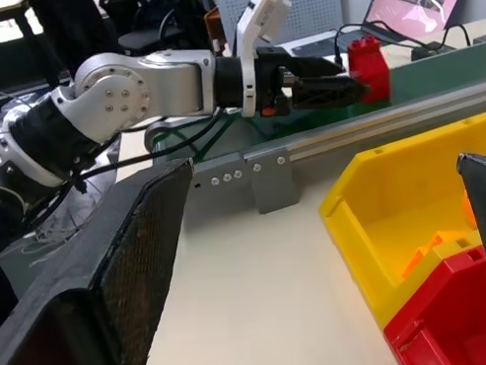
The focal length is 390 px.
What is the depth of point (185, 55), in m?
0.369
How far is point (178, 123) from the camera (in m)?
0.423
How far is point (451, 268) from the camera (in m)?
0.220
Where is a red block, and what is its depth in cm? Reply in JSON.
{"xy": [367, 64], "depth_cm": 39.7}
